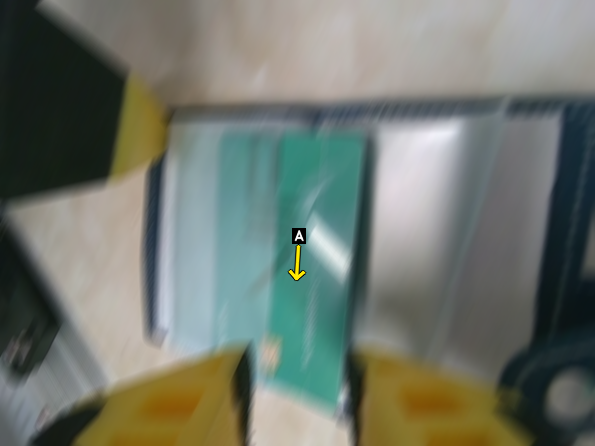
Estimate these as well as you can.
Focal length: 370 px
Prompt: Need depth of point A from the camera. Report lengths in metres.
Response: about 0.120 m

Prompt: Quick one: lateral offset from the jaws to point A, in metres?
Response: left 0.001 m

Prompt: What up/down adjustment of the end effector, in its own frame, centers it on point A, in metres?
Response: up 0.005 m

